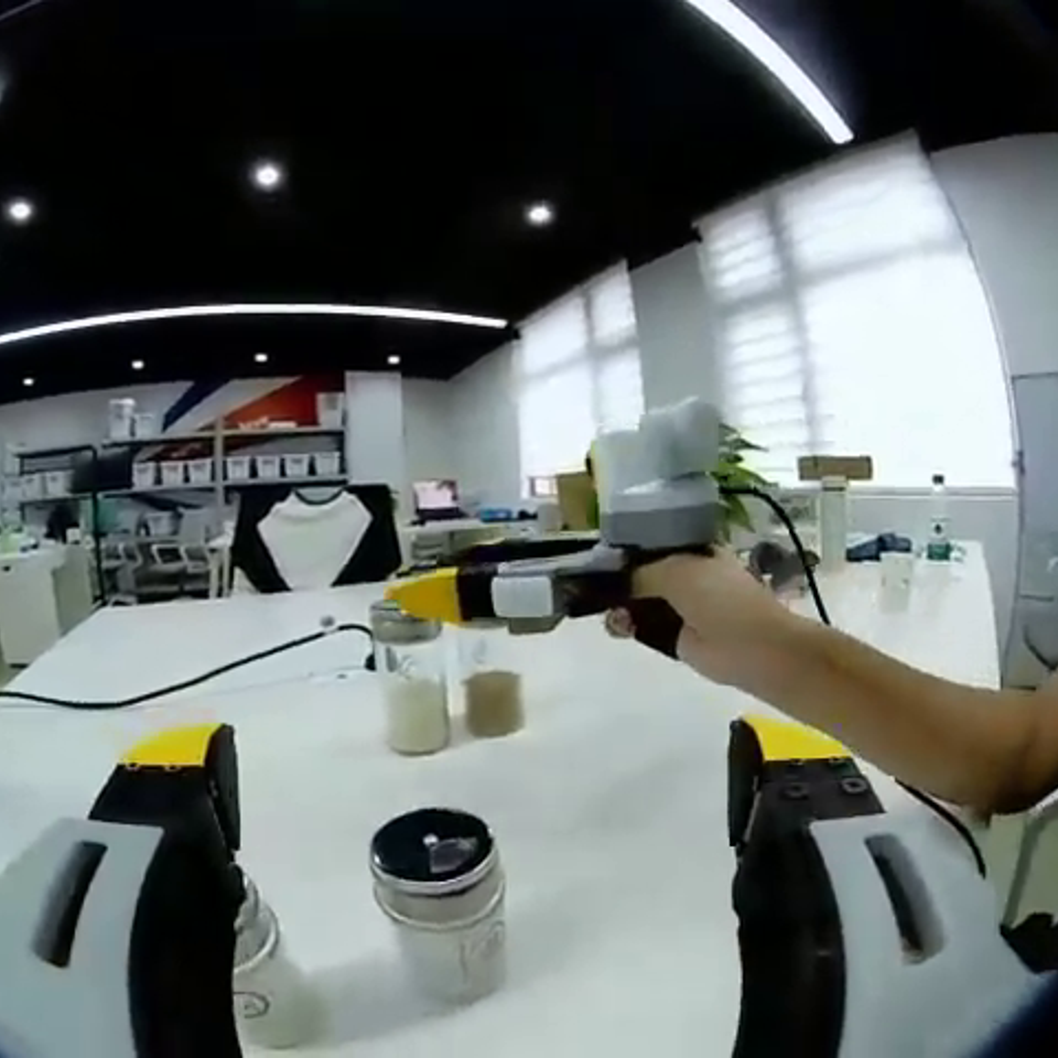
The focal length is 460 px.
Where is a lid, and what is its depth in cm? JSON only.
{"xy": [430, 849], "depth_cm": 12.3}
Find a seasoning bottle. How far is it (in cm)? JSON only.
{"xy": [411, 662], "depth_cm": 33.1}
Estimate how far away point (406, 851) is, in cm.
12.1
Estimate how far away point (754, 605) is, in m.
0.190
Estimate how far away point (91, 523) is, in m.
2.638
